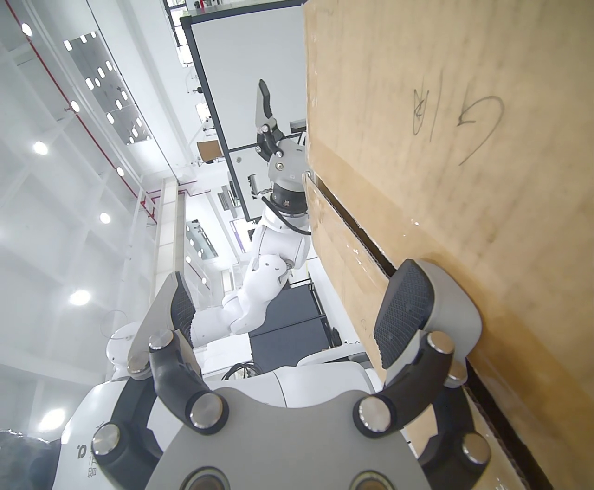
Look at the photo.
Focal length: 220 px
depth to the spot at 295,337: 2.328 m.
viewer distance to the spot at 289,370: 0.481 m.
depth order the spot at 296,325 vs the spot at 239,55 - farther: The spot at 296,325.
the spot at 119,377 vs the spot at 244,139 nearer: The spot at 119,377.
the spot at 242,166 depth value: 0.808 m.
